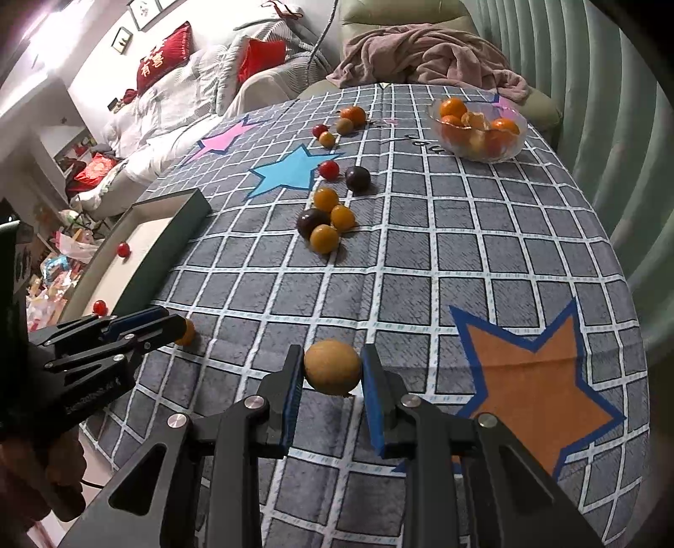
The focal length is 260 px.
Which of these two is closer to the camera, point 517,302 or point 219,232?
point 517,302

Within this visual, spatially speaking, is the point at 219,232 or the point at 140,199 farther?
the point at 140,199

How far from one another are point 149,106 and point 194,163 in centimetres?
199.0

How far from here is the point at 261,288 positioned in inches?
7.81

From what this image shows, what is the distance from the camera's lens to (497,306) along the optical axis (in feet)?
0.475

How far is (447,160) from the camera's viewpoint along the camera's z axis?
0.795 ft

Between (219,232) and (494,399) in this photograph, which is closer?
(494,399)

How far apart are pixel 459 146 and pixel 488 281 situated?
0.166 metres

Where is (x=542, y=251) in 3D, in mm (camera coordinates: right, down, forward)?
(170, -30, 155)

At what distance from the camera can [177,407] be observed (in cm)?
15.5

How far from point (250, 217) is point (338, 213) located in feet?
0.336

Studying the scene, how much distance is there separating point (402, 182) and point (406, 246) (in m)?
0.084

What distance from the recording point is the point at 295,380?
91mm

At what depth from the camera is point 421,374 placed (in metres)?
0.135

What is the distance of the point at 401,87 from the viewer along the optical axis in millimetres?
424

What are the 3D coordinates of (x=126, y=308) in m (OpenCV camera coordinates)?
(-0.204, 0.020, 0.200)

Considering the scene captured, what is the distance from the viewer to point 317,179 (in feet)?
0.886

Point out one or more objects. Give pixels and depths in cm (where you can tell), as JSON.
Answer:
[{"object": "orange star", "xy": [534, 379], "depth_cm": 11.1}, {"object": "round tan fruit", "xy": [333, 367], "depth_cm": 10.3}, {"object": "pink blanket", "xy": [425, 55]}]
